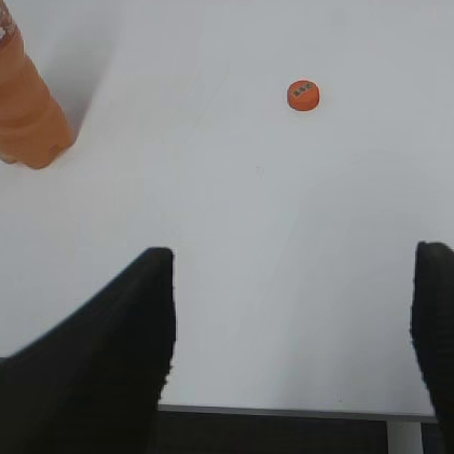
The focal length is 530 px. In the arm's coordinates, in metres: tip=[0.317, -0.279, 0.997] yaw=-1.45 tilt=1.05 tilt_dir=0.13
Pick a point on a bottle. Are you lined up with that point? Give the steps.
Bottle: at (26, 129)
Going straight down, the gripper lands at: (299, 452)
Gap right in the image ≈ -0.197 m
Gap up in the image ≈ 0.209 m
Image right, in the arm's axes = (cos(yaw), sin(yaw)) = (cos(-1.45), sin(-1.45)) = (0.121, -0.993)
Image up, in the arm's axes = (-sin(yaw), cos(yaw)) = (0.993, 0.121)
Move = gap right * image right + gap up * image up = -0.197 * (0.121, -0.993) + 0.209 * (0.993, 0.121) = (0.184, 0.221) m
Target = tip + move = (0.317, -0.279) + (0.184, 0.221) = (0.501, -0.058) m
Length of the move = sqrt(0.184^2 + 0.221^2) = 0.288 m
Lined up (within 0.02 m)? 0.288 >= 0.02, so no
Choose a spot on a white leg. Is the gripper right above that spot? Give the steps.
White leg: at (402, 432)
Going straight down, the gripper lands at: (299, 452)
Gap right in the image ≈ 0.066 m
Gap up in the image ≈ 0.013 m
Image right, in the arm's axes = (cos(yaw), sin(yaw)) = (cos(-1.45), sin(-1.45)) = (0.121, -0.993)
Image up, in the arm's axes = (-sin(yaw), cos(yaw)) = (0.993, 0.121)
Move = gap right * image right + gap up * image up = 0.066 * (0.121, -0.993) + 0.013 * (0.993, 0.121) = (0.021, -0.064) m
Target = tip + move = (0.317, -0.279) + (0.021, -0.064) = (0.338, -0.343) m
Length of the move = sqrt(0.021^2 + (-0.064)^2) = 0.067 m
Lined up (within 0.02 m)? 0.067 >= 0.02, so no
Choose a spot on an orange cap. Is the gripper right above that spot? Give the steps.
Orange cap: at (304, 93)
Going straight down, the gripper lands at: (299, 452)
Gap right in the image ≈ 0.009 m
Gap up in the image ≈ 0.276 m
Image right, in the arm's axes = (cos(yaw), sin(yaw)) = (cos(-1.45), sin(-1.45)) = (0.121, -0.993)
Image up, in the arm's axes = (-sin(yaw), cos(yaw)) = (0.993, 0.121)
Move = gap right * image right + gap up * image up = 0.009 * (0.121, -0.993) + 0.276 * (0.993, 0.121) = (0.275, 0.024) m
Target = tip + move = (0.317, -0.279) + (0.275, 0.024) = (0.592, -0.255) m
Length of the move = sqrt(0.275^2 + 0.024^2) = 0.276 m
Lined up (within 0.02 m)? 0.276 >= 0.02, so no
